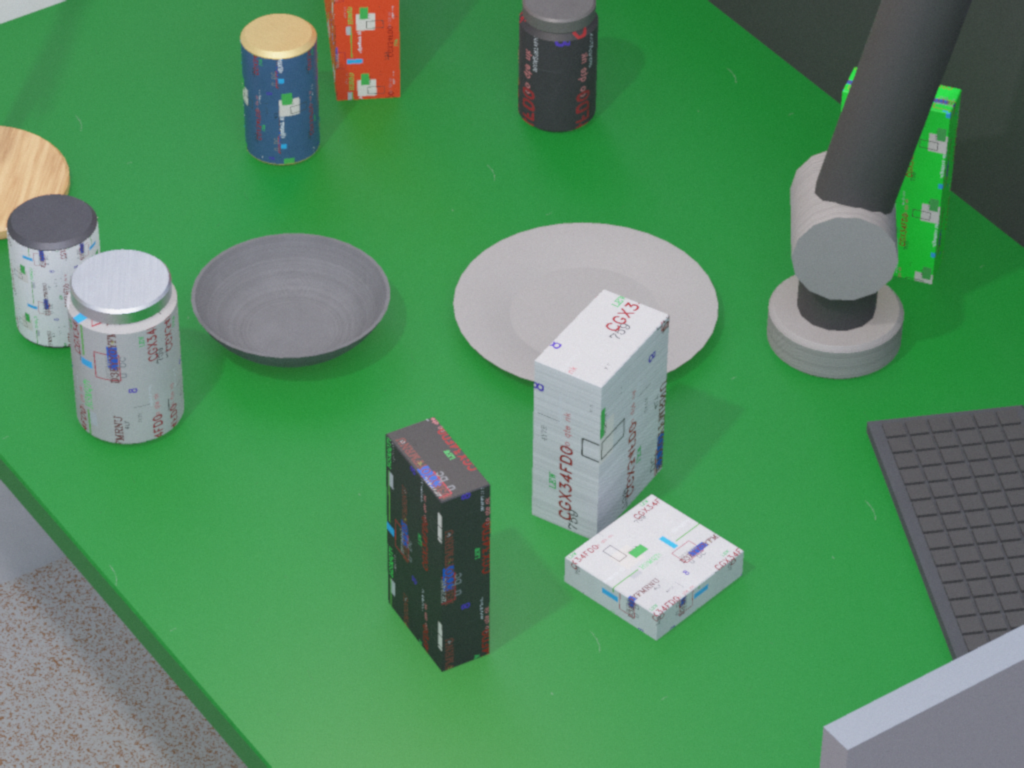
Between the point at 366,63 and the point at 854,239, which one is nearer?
the point at 854,239

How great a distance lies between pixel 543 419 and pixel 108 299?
35.5 cm

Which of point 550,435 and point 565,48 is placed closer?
point 550,435

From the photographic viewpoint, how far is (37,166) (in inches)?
122.98

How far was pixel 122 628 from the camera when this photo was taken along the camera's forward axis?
144.87 inches

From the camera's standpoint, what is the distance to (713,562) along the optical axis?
2726mm

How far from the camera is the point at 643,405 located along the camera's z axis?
2.765 meters

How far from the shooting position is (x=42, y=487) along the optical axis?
2.824 meters

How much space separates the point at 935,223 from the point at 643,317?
0.364 m

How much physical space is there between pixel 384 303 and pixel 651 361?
29.1 cm

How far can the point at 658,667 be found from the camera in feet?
8.781

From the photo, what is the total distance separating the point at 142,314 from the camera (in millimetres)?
2781

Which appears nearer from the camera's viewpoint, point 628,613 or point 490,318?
point 628,613

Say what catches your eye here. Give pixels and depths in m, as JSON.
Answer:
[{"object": "box", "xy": [653, 566], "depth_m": 2.722}]

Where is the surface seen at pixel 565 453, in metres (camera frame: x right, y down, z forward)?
(0.041, 0.053, 2.743)

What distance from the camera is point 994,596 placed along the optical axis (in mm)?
2714

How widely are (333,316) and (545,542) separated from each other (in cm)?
32.3

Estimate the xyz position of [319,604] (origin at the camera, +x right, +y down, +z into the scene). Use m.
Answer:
(-0.147, 0.168, 2.725)
